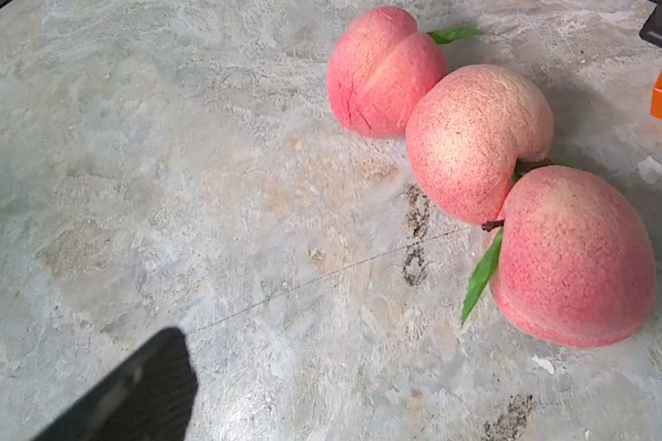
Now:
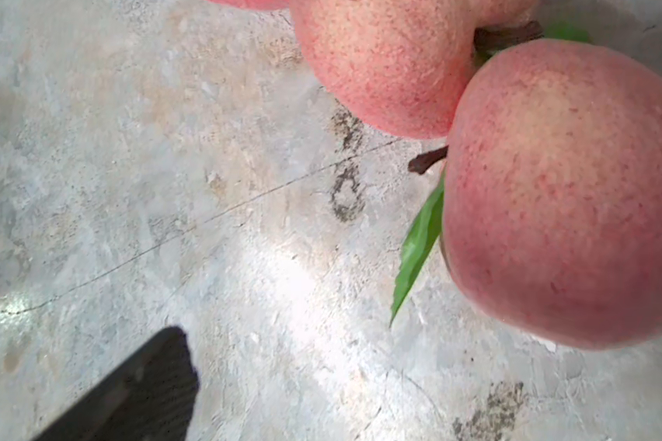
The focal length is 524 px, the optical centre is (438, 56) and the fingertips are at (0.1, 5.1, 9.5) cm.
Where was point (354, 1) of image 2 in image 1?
[458, 134]
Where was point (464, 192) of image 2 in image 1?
[517, 235]
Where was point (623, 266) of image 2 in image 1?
[597, 271]
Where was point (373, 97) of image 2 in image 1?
[460, 189]
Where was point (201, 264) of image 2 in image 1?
[301, 314]
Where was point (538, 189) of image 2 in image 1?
[557, 231]
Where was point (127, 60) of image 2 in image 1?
[252, 166]
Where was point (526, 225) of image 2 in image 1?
[550, 249]
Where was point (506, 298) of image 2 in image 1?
[538, 292]
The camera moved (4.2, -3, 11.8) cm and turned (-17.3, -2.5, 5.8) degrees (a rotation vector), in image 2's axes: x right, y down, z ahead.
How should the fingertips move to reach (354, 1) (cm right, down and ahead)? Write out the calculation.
Match in image 1: (458, 134)
Lens distortion: small
Without the rotation = (458, 134) rotated by (17.3, 2.5, -5.8) degrees = (481, -29)
Disparity in x = 481 - 354 = 127 px
Pixels from centre = 481 - 438 = 43 px
Depth = (focal length * move right - pixels from centre * move ahead) / disparity = (524 * 4.2 - 43 * 11.8) / 127 = (2200.8 - 507.4) / 127 = 1693.4 / 127 = 13.3 cm
Right of the camera = (x - centre x) * depth / focal length = (354 - 438) * 13.3 / 524 = -2.1 cm
Down from the camera = (y - centre y) * depth / focal length = (1 - 56) * 13.3 / 524 = -1.4 cm
Offset = (right, down, depth) - fingertips = (-2.1, -1.4, 13.3) - (0.1, 5.1, 9.5) = (-2.2, -6.5, 3.8) cm
Between the fingers? no
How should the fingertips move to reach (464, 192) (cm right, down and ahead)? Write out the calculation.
Match in image 1: (517, 235)
Lens distortion: small, but non-square pixels can throw off triangulation
Estimated depth ≈ 11.9 cm
Right of the camera ≈ 0.6 cm
Down from the camera ≈ 2.9 cm
Offset = (right, down, depth) - fingertips = (0.6, 2.9, 11.9) - (0.1, 5.1, 9.5) = (0.5, -2.2, 2.4) cm
Between the fingers? no
